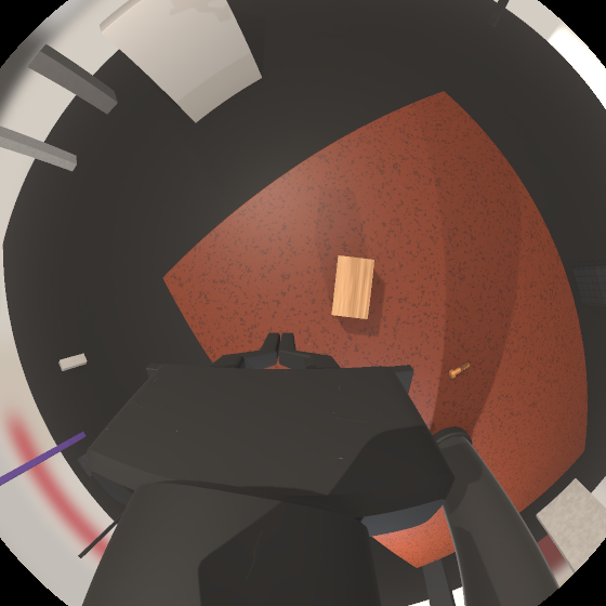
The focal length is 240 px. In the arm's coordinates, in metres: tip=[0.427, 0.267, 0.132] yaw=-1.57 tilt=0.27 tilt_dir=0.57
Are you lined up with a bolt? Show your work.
Bolt: at (458, 370)
Where the gripper would land: (310, 312)
Offset right in the picture ~ 0.209 m
Offset up in the picture ~ -0.082 m
Picture right, in the arm's axes = (cos(yaw), sin(yaw)) = (cos(-1.57), sin(-1.57)) = (0.001, -1.000)
Picture up, in the arm's axes = (-sin(yaw), cos(yaw)) = (1.000, 0.001)
Move = offset right * picture right + offset up * picture up = 0.209 * (0.001, -1.000) + (-0.082) * (1.000, 0.001) = (-0.082, -0.209) m
Goal = tip + move = (0.427, 0.267) + (-0.082, -0.209) = (0.345, 0.058) m
Distance to move = sqrt((-0.082)**2 + (-0.209)**2) = 0.225 m
Lined up (within 0.02 m)? 0.225 >= 0.02, so no
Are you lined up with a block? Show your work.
Block: at (353, 287)
Where the gripper would land: (310, 312)
Offset right in the picture ~ 0.052 m
Offset up in the picture ~ 0.033 m
Picture right, in the arm's axes = (cos(yaw), sin(yaw)) = (cos(-1.57), sin(-1.57)) = (0.001, -1.000)
Picture up, in the arm's axes = (-sin(yaw), cos(yaw)) = (1.000, 0.001)
Move = offset right * picture right + offset up * picture up = 0.052 * (0.001, -1.000) + 0.033 * (1.000, 0.001) = (0.033, -0.052) m
Goal = tip + move = (0.427, 0.267) + (0.033, -0.052) = (0.460, 0.215) m
Distance to move = sqrt(0.033**2 + (-0.052)**2) = 0.062 m
Lined up (within 0.02 m)? 0.062 >= 0.02, so no
